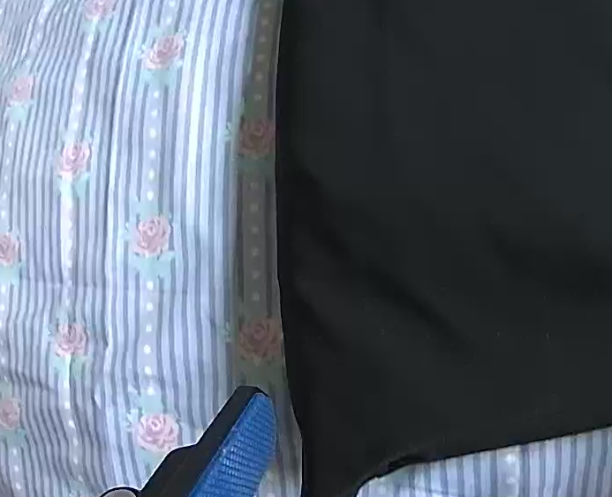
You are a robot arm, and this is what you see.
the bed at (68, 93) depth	301 mm.
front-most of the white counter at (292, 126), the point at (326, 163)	Not in frame.
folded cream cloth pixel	Not in the image.
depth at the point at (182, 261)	272 mm.
